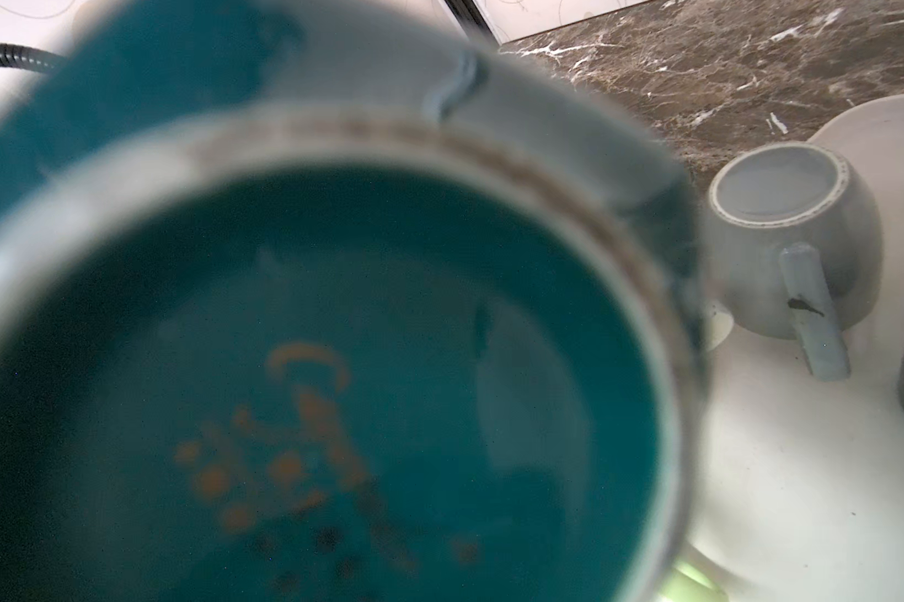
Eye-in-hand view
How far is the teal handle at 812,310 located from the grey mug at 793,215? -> The teal handle at 812,310 and the grey mug at 793,215 sit about 0.046 m from each other.
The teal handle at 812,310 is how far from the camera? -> The teal handle at 812,310 lies at roughly 0.186 m from the camera.
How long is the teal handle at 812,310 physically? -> Lengthwise, the teal handle at 812,310 comes in at around 0.075 m.
